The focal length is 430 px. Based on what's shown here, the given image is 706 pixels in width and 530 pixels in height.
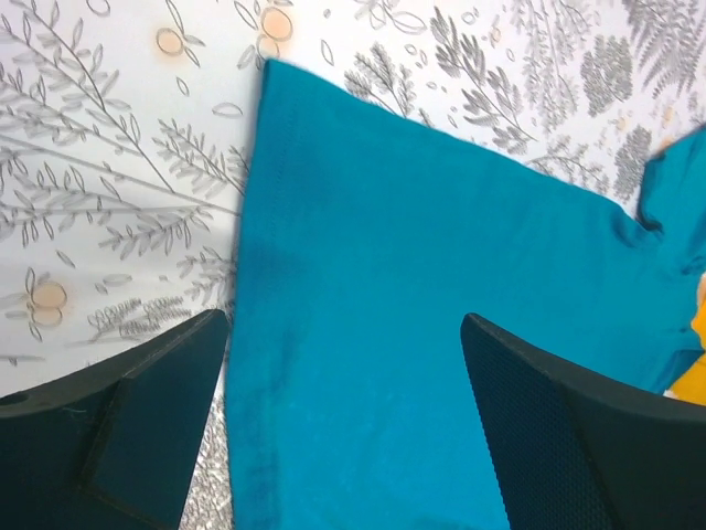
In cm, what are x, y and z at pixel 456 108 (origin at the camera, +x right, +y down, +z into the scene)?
(6.0, -8.6, 23.0)

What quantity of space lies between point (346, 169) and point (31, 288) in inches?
5.19

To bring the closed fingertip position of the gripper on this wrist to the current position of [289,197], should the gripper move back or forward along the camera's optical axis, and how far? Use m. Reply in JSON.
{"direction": "forward", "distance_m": 0.039}

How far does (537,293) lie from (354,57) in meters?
0.224

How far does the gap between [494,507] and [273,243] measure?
1.121 ft

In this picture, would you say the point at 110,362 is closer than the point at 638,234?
Yes

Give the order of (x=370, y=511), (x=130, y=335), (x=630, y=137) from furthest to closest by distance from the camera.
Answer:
(x=630, y=137) → (x=370, y=511) → (x=130, y=335)

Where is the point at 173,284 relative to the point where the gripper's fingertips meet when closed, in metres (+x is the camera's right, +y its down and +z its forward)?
(-0.067, -0.012, 0.023)

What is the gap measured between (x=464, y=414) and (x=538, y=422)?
24.2 centimetres

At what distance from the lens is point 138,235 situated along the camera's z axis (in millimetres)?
160

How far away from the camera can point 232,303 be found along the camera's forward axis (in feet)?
0.620

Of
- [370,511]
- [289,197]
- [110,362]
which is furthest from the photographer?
[370,511]

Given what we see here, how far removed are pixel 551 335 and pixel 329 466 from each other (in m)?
0.216

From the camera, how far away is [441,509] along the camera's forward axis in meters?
0.333

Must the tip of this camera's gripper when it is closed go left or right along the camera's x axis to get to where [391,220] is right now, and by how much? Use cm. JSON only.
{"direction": "right", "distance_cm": 2.6}

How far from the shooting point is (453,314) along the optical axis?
0.275 m

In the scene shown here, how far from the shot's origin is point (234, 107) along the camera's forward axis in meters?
0.167

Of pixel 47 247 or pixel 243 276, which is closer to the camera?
pixel 47 247

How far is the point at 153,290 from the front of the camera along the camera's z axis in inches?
6.63

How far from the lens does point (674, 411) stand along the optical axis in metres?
0.065

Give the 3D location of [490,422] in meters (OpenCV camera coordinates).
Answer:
(0.040, 0.042, 0.118)

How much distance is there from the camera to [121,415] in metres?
0.082

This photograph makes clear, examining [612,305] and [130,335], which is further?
[612,305]

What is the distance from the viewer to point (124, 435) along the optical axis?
0.272 ft

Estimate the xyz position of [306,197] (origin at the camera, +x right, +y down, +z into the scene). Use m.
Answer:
(-0.017, -0.032, 0.193)

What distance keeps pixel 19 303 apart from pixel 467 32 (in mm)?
231

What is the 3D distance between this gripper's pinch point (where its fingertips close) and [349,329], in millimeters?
81
